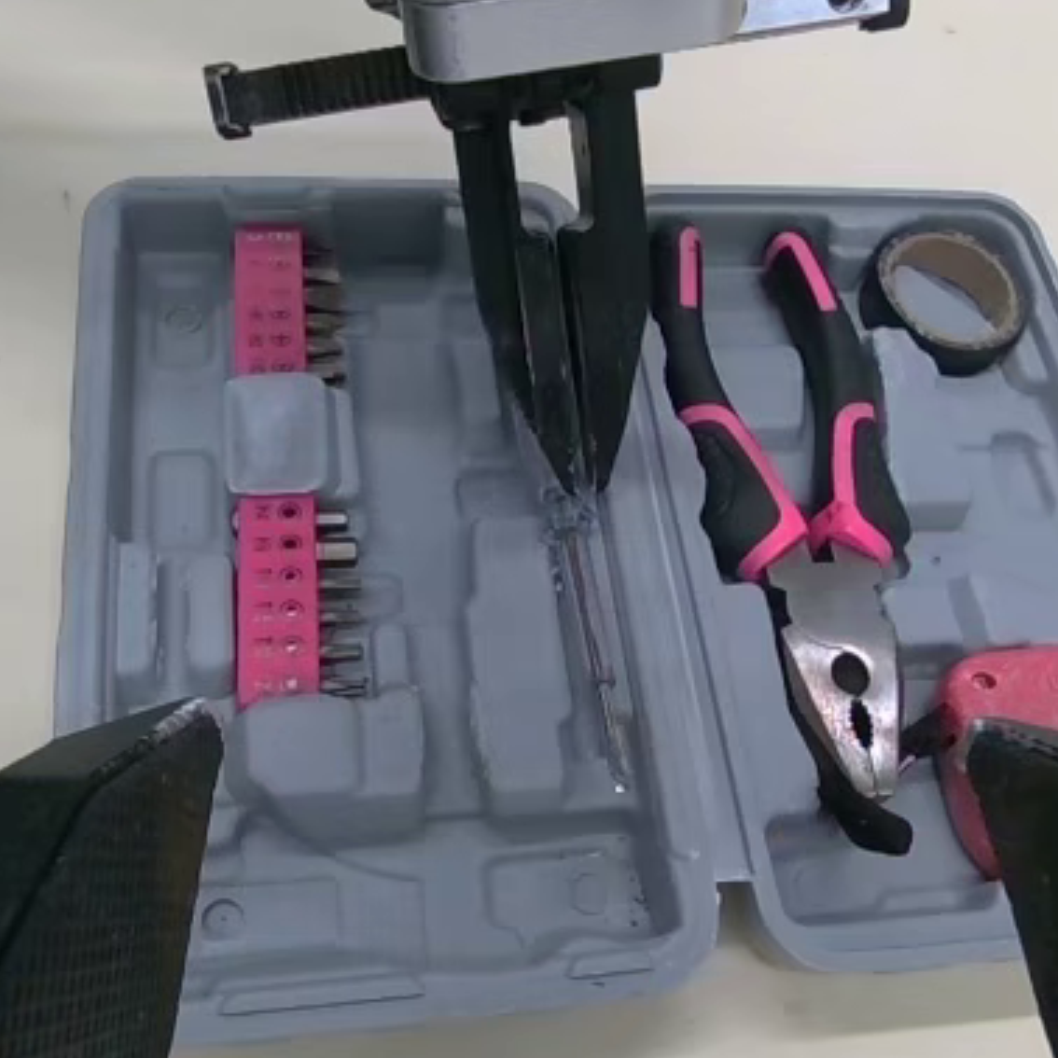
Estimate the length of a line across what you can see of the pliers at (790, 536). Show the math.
Actual span ≈ 4.6 cm
Edges: (715, 556), (902, 509)
Span in the image = sqrt((902 - 715)^2 + (556 - 509)^2) = 193 px
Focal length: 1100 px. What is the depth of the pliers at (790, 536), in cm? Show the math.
Depth = focal length * actual span / span in the image = 1100 * 4.6 / 193 = 26.2 cm
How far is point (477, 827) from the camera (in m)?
0.22
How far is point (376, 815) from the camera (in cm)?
21.1
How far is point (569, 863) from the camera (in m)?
0.22
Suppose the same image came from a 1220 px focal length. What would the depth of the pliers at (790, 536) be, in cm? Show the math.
Depth = focal length * actual span / span in the image = 1220 * 4.6 / 193 = 29.1 cm
